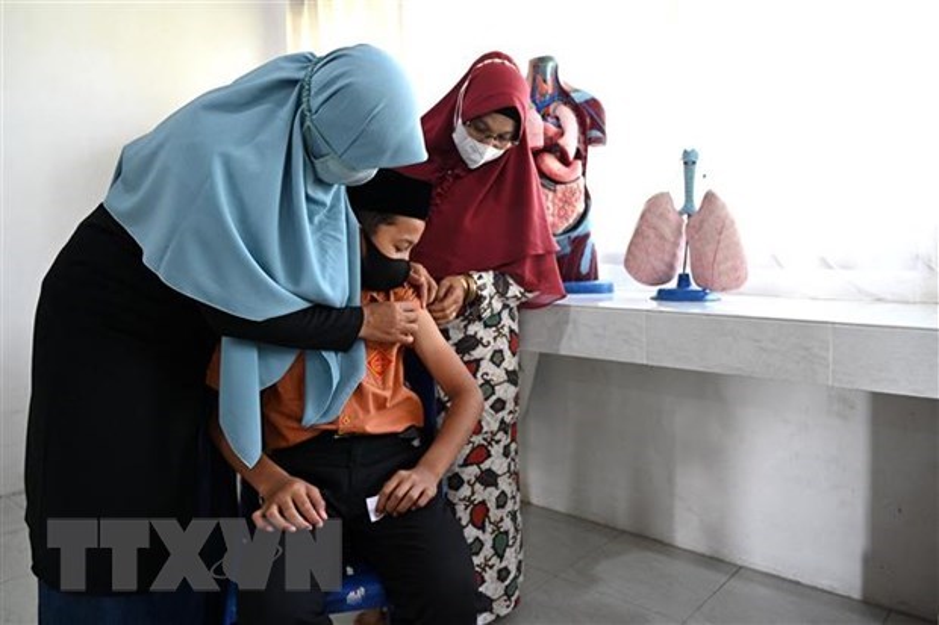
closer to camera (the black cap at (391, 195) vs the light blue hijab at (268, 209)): the light blue hijab
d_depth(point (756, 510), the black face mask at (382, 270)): 0.90 m
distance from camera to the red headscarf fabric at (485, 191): 2.74 m
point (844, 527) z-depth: 2.98 m
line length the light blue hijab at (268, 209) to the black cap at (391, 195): 0.39 m
